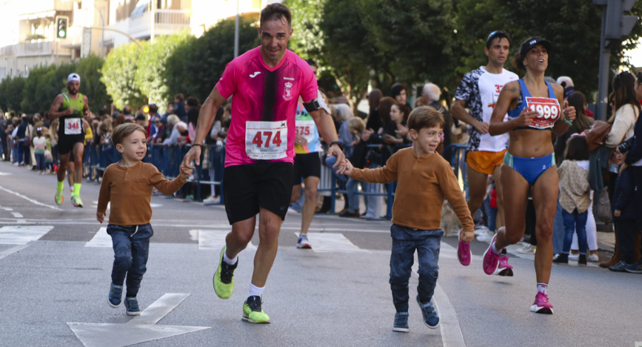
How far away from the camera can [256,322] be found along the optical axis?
736 cm

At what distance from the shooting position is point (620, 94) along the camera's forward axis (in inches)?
477

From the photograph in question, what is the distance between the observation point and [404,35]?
35.5 m

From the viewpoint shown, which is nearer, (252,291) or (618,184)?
(252,291)

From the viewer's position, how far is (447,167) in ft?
23.6

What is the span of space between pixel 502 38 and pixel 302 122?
11.2 feet

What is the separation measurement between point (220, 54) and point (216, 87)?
161ft

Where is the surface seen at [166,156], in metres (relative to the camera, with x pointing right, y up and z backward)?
(-3.17, 0.34, -24.25)

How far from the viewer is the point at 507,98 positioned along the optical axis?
343 inches

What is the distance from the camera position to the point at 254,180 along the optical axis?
7.41 metres

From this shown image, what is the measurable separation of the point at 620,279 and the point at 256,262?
4673mm

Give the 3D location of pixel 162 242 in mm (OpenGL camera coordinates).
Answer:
(-1723, -745, -12803)

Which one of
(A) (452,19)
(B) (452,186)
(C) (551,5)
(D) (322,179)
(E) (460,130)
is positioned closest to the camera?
(B) (452,186)

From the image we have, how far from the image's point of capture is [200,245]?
40.9 feet

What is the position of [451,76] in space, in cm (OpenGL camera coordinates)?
(390, 289, -3510)

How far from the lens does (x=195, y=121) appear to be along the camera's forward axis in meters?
22.2

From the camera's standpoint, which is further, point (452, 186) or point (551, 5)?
point (551, 5)

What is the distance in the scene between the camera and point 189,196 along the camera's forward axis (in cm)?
2319

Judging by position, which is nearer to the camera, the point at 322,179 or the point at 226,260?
the point at 226,260

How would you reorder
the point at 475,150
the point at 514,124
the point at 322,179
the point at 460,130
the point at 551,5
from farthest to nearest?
the point at 551,5 > the point at 322,179 > the point at 460,130 > the point at 475,150 > the point at 514,124

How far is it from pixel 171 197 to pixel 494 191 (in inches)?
449

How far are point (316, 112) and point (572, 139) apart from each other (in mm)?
5537

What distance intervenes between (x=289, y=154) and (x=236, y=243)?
2.17 feet
